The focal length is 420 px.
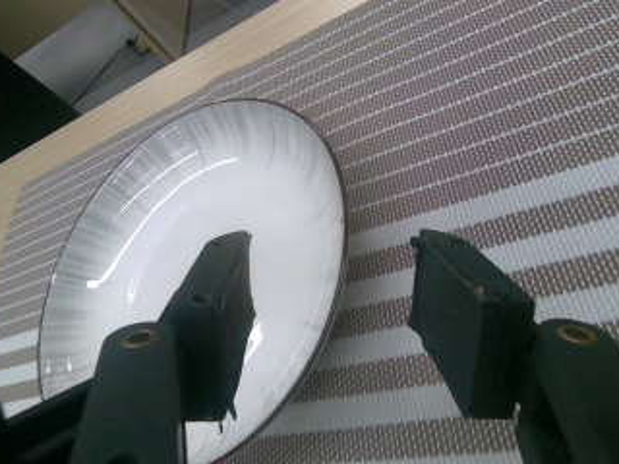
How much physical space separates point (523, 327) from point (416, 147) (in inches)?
5.41

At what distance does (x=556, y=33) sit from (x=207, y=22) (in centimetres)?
172.2

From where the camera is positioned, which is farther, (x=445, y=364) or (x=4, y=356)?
(x=4, y=356)

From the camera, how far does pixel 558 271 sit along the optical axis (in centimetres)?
15.0

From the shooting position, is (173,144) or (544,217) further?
(173,144)

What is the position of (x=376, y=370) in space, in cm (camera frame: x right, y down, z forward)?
(2.6, 5.4, 16.4)

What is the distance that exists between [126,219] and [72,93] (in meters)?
2.10

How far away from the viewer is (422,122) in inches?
7.92

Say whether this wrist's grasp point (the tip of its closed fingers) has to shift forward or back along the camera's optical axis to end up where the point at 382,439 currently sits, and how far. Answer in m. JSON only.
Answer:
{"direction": "forward", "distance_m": 0.041}

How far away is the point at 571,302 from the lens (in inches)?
5.69

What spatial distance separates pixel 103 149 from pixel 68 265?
0.436ft

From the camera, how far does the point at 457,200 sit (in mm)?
178

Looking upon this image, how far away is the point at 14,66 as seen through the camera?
1.23 m

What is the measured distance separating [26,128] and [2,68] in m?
0.18

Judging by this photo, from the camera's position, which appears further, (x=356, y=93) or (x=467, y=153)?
(x=356, y=93)

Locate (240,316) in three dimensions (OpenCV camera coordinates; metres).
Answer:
(-0.015, 0.018, 0.090)

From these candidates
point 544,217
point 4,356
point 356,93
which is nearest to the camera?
point 544,217

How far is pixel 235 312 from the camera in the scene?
0.09 m

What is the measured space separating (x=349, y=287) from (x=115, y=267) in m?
0.14

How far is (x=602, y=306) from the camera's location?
0.460 ft

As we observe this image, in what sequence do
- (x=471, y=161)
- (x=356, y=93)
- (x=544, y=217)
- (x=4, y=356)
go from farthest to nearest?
(x=4, y=356)
(x=356, y=93)
(x=471, y=161)
(x=544, y=217)

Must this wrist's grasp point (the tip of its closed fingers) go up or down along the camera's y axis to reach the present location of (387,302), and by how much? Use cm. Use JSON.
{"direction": "down", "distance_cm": 2.2}

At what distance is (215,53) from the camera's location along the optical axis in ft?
1.03

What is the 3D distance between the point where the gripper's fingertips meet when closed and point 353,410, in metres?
0.08

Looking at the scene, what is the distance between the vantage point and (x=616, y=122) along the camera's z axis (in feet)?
0.53

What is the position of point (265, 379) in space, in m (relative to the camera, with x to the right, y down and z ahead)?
(-0.019, 0.064, 0.181)

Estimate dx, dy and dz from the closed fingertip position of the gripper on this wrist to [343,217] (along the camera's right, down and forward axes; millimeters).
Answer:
(8, -12, 50)
